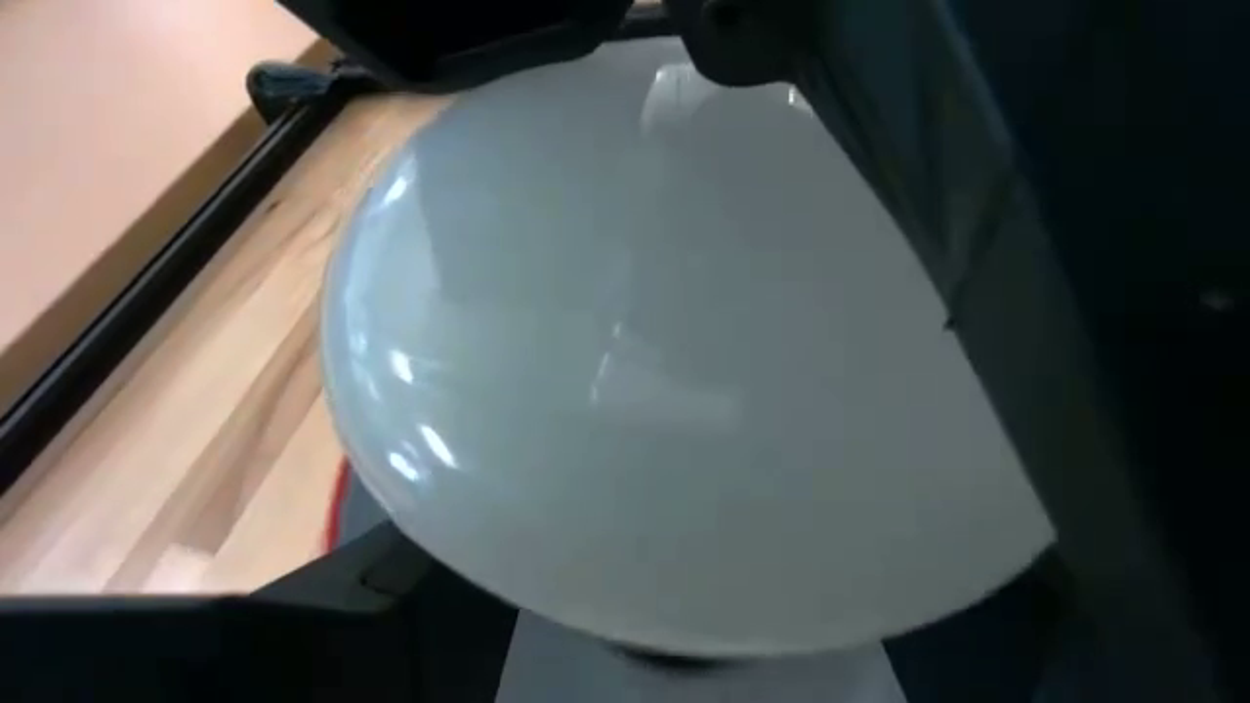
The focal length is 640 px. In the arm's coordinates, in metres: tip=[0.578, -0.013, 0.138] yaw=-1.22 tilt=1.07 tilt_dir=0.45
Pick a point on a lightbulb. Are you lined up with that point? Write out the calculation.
Lightbulb: pixel (665, 372)
Spot straight below the gripper: (689, 467)
Error right in the image ≈ 0.001 m
Error up in the image ≈ -0.016 m (measured in the arm's xy plane; from this camera angle, the point appears above the landing spot)
Image right, in the arm's axes = (cos(yaw), sin(yaw)) = (cos(-1.22), sin(-1.22)) = (0.344, -0.939)
Image up, in the arm's axes = (-sin(yaw), cos(yaw)) = (0.939, 0.344)
Move = error right × image right + error up × image up = 0.001 × (0.344, -0.939) + (-0.016) × (0.939, 0.344) = (-0.015, -0.006) m
Target = tip + move = (0.578, -0.013) + (-0.015, -0.006) = (0.563, -0.019) m
Length of the move = √((-0.015)² + (-0.006)²) = 0.016 m
Lined up (within 0.02 m)? 0.016 < 0.02, so yes
